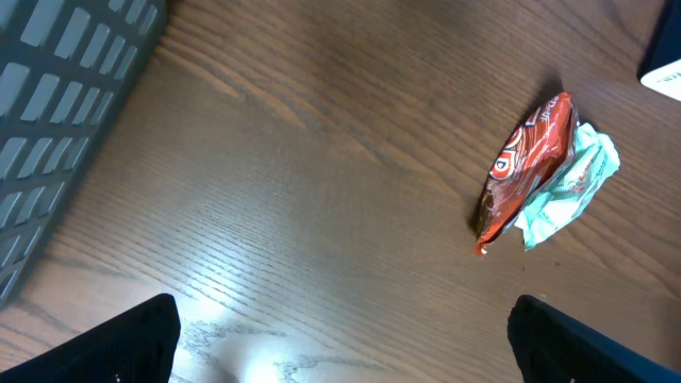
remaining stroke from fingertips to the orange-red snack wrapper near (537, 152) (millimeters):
224
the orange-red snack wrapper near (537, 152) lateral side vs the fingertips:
right
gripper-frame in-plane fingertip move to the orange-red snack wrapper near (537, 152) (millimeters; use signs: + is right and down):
176, 32
